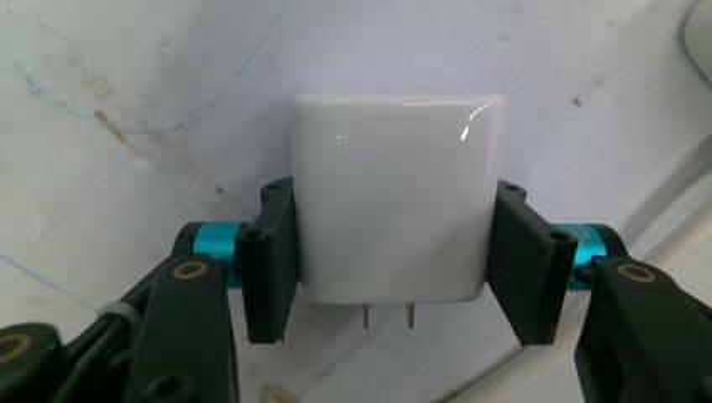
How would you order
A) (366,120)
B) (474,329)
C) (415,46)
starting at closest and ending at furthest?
(366,120) → (415,46) → (474,329)

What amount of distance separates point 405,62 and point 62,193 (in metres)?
0.105

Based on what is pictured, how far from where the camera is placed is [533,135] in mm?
104

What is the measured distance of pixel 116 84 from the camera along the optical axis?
96 millimetres

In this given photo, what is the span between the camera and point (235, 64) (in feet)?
0.315

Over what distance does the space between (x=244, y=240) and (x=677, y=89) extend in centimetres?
12.3

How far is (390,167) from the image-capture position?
7.6 centimetres

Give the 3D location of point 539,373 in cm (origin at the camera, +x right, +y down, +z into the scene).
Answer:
(6.8, 6.4, 13.2)

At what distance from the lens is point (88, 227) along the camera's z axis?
4.28 inches

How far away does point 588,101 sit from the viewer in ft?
0.335

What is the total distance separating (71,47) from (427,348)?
5.45 inches

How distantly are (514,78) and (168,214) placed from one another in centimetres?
10.7

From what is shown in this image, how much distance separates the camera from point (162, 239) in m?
0.111

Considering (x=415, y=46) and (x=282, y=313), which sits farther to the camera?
(x=415, y=46)

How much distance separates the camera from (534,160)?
107 millimetres

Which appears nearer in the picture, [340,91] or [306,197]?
[306,197]

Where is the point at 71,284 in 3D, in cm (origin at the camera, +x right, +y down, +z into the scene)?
(-9.0, 2.7, 11.4)

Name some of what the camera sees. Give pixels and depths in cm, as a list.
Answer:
- white plug adapter (392, 202): 7.8 cm
